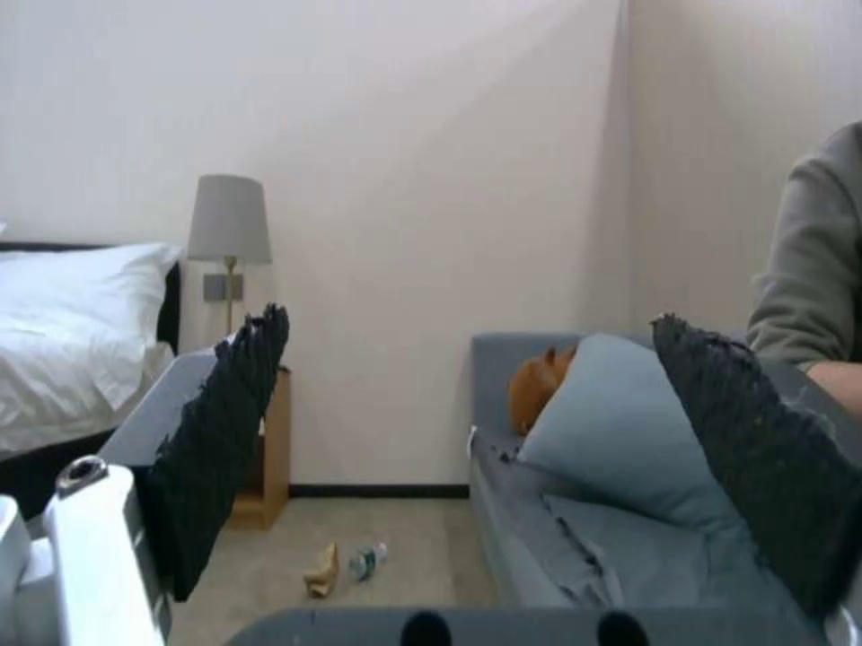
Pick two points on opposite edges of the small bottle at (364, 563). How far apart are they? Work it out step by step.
Actual size ≈ 15.3 cm
Opposite edges: (352, 576), (384, 543)
Size in the image = sqrt((384 - 352)^2 + (576 - 543)^2) = 46 px
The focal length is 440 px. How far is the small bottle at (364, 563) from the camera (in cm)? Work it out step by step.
Depth = focal length * actual size / size in the image = 440 * 15.3 / 46 = 146.3 cm
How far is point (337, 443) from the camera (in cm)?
202.3
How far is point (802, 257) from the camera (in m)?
0.646
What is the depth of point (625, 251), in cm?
210.4
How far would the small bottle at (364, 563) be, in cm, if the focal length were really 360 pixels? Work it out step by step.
Depth = focal length * actual size / size in the image = 360 * 15.3 / 46 = 119.7 cm
